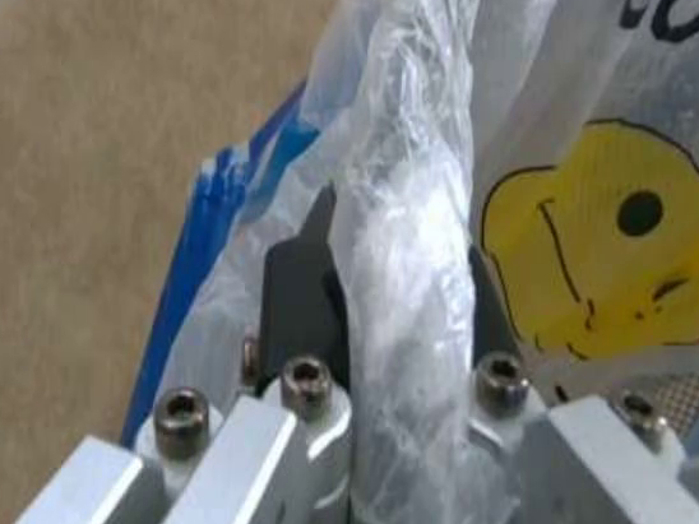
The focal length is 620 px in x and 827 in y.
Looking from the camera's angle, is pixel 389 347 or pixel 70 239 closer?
pixel 389 347

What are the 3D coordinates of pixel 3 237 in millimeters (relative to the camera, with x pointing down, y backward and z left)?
(-15, -489, 283)

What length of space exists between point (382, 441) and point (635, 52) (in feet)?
0.47

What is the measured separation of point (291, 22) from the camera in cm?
76.5

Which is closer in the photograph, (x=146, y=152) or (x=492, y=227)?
(x=492, y=227)

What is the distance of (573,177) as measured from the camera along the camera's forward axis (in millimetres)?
225

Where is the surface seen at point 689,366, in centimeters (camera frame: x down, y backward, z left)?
(2.9, -24.0, -12.5)

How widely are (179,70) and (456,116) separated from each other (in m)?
0.58

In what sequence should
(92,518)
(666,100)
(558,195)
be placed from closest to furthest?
(92,518) < (666,100) < (558,195)

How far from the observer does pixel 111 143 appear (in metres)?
0.57

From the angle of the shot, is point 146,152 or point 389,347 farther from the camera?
point 146,152

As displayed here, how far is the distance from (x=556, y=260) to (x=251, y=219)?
0.14 metres

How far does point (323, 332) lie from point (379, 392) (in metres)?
0.01

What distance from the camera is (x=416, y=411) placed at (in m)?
0.10

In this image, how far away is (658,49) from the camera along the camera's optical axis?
0.624 ft

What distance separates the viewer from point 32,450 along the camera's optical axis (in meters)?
0.45

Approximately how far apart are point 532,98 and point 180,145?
1.560 feet

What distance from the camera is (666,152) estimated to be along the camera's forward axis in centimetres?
21.1

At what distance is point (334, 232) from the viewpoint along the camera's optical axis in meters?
0.11

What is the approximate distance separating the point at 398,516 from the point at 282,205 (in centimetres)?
7.1

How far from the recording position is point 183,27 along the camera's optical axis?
2.192 feet

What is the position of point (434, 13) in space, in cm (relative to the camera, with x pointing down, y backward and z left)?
(-3.3, -11.2, -1.5)

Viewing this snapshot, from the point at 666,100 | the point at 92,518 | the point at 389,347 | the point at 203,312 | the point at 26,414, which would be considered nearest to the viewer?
the point at 92,518
